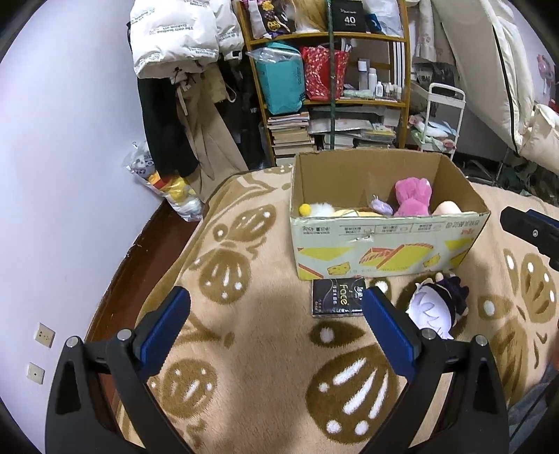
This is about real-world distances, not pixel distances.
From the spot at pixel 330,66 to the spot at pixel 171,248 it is 1.121 meters.
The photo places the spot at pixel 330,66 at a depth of 0.659 meters.
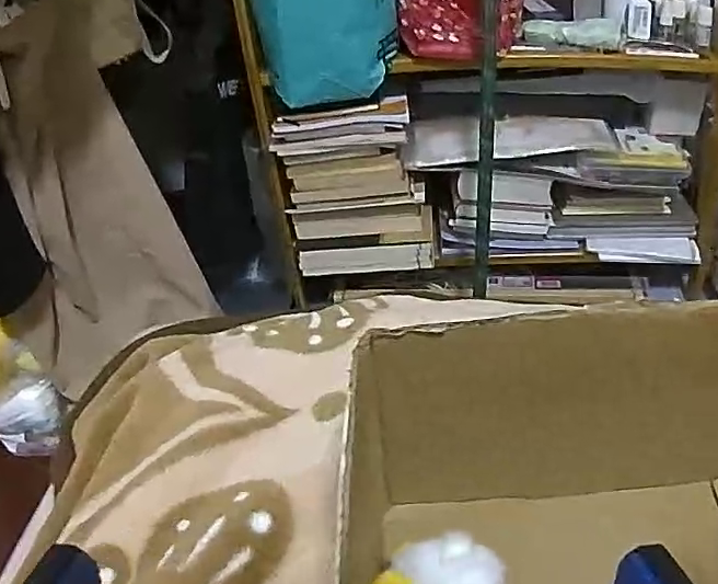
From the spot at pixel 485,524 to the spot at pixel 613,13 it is 0.859 meters.
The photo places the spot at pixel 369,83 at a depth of 0.875 meters.
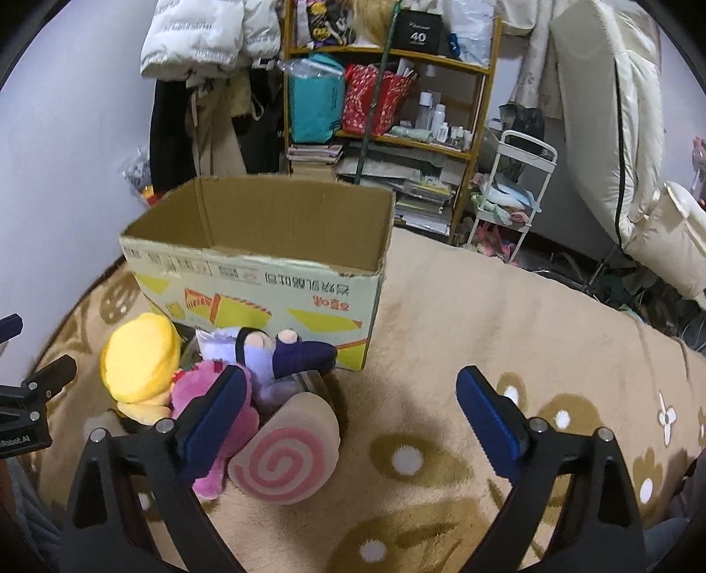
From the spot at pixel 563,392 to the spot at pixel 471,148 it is 0.853 meters.
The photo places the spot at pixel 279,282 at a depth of 0.177 meters.
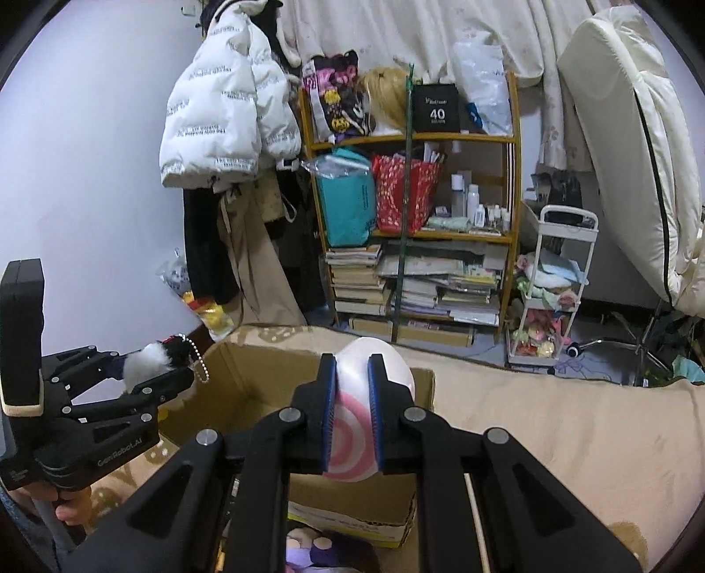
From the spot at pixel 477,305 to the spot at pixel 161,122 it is 1.512 meters.
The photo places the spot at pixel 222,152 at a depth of 0.572 meters.
